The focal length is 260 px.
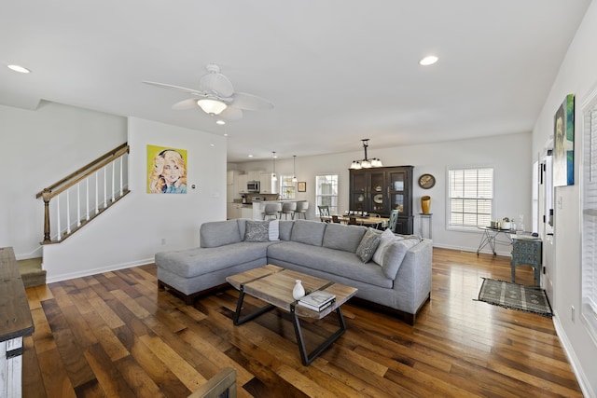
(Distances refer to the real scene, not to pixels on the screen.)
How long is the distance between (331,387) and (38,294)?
392cm

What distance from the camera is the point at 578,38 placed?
2.03 meters

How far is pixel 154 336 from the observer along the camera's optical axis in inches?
96.3

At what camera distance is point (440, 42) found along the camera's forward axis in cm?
221

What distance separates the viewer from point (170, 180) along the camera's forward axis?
16.7 feet

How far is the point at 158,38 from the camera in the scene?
2.21 m

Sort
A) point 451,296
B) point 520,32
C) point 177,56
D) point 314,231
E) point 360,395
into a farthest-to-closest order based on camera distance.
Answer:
1. point 314,231
2. point 451,296
3. point 177,56
4. point 520,32
5. point 360,395

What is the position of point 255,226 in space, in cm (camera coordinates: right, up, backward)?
(-74, -46, -451)

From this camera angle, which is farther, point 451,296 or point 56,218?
point 56,218

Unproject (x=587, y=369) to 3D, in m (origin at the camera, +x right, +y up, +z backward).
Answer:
(1.96, -1.16, -1.78)

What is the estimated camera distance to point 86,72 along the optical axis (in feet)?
9.39

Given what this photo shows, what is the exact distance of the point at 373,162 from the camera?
579cm

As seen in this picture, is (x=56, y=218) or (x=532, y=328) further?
(x=56, y=218)

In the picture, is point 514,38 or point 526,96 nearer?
point 514,38

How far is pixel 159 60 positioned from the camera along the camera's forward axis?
256 centimetres

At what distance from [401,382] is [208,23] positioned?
119 inches

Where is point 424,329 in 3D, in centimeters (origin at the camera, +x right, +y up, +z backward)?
(125, -129, -260)

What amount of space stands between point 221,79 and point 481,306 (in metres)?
3.76

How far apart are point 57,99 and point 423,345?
17.9 ft

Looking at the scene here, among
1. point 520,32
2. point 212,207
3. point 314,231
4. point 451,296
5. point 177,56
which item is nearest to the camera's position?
point 520,32

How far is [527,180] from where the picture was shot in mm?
5371

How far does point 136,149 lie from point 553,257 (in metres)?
6.17

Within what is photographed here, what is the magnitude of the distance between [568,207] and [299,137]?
465cm
